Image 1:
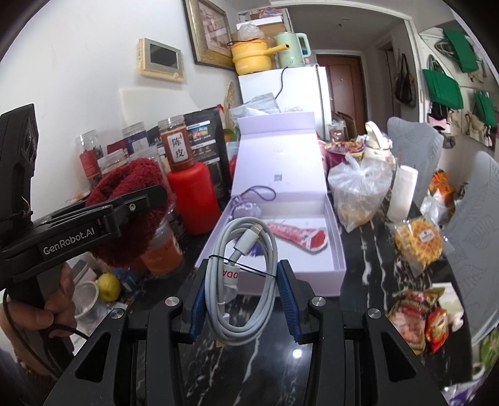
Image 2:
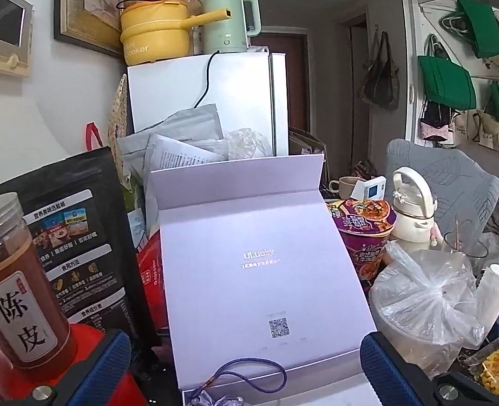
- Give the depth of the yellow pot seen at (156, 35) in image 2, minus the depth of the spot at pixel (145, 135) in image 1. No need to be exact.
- 36 cm
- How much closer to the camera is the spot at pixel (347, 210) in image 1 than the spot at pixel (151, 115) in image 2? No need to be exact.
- 49 cm
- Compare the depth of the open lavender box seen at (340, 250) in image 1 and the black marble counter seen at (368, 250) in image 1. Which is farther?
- The black marble counter
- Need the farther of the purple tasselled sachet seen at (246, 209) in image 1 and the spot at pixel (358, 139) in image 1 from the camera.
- The spot at pixel (358, 139) in image 1
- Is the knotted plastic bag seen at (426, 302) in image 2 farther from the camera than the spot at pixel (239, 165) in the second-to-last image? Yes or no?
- No
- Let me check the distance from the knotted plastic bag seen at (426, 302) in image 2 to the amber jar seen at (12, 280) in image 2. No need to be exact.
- 37 cm
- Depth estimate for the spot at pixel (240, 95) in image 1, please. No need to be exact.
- 113 cm
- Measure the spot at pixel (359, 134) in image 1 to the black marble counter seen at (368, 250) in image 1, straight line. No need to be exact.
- 390 cm
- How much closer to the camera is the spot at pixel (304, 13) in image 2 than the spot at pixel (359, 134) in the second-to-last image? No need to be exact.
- 57 cm
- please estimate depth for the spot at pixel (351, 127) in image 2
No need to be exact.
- 293 cm
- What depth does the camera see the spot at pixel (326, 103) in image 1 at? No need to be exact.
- 89 cm
